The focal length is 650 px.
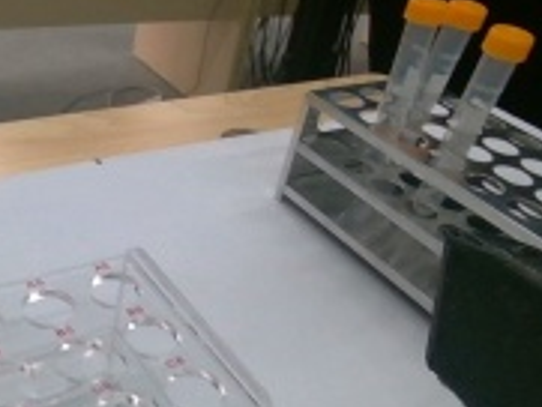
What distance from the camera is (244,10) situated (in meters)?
1.85

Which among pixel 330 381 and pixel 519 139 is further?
pixel 519 139

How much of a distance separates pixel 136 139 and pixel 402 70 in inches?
7.68

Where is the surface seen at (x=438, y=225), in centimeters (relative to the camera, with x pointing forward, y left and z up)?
(35.2, -8.2, -1.2)

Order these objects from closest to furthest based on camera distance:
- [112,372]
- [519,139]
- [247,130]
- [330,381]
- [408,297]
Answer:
[112,372] → [330,381] → [408,297] → [519,139] → [247,130]

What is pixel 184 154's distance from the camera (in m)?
0.45

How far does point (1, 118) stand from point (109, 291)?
1784mm

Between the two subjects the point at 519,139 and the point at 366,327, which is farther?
the point at 519,139

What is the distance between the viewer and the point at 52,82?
2100 mm

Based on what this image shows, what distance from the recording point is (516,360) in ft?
0.29

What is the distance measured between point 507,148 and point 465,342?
0.984ft

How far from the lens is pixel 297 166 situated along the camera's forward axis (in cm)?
41.0

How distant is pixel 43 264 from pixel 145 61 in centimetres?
216.7

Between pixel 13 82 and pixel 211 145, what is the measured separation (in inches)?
70.60

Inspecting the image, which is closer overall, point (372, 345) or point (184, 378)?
point (184, 378)

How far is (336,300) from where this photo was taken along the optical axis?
353 mm

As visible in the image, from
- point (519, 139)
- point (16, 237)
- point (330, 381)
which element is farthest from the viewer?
point (519, 139)

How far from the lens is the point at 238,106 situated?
0.58 m

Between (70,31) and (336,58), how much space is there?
4.409 ft

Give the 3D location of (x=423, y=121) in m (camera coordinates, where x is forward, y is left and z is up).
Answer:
(0.387, -0.080, 0.044)

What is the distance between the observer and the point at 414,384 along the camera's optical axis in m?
0.32

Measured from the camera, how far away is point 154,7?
1.70 m

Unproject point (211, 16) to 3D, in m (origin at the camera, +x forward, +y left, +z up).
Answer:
(1.821, 0.170, 0.508)
